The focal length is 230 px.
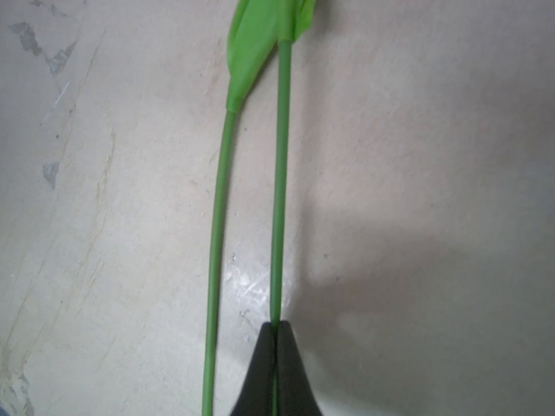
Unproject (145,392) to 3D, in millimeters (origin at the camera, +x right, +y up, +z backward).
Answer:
(-78, -101, -137)

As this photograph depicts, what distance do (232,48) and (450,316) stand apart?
0.477 feet

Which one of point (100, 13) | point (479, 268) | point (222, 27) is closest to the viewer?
point (479, 268)

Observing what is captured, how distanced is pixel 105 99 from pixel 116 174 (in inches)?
1.75

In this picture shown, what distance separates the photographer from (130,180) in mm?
138

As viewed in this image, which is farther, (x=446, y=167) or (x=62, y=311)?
(x=62, y=311)

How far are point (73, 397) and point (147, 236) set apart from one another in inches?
4.76

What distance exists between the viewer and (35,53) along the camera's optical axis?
0.162 meters

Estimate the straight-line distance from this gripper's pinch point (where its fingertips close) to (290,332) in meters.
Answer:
0.012

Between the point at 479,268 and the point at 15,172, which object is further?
the point at 15,172

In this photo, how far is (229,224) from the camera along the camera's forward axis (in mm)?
119

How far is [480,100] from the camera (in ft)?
0.291

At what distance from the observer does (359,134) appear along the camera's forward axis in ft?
0.332

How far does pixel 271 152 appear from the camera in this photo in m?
0.113

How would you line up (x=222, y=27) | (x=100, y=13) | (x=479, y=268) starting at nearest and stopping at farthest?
(x=479, y=268) → (x=222, y=27) → (x=100, y=13)

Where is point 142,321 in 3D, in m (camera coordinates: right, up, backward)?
(-0.080, -0.062, -0.137)

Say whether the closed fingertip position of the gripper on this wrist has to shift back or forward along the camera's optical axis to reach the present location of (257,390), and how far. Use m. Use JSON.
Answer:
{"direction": "back", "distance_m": 0.033}

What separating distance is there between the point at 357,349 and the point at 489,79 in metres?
0.113

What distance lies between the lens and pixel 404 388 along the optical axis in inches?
3.84

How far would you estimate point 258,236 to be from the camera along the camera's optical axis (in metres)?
0.115

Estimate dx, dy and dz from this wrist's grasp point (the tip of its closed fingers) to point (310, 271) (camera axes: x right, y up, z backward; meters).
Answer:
(0.015, 0.023, -0.012)

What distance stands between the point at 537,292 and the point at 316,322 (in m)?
0.081

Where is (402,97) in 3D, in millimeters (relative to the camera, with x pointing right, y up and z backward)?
(51, 42, -96)

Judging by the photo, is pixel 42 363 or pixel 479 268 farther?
pixel 42 363

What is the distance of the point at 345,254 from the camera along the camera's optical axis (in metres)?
0.103

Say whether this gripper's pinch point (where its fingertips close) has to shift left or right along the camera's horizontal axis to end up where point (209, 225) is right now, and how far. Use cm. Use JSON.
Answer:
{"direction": "left", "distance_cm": 3.5}
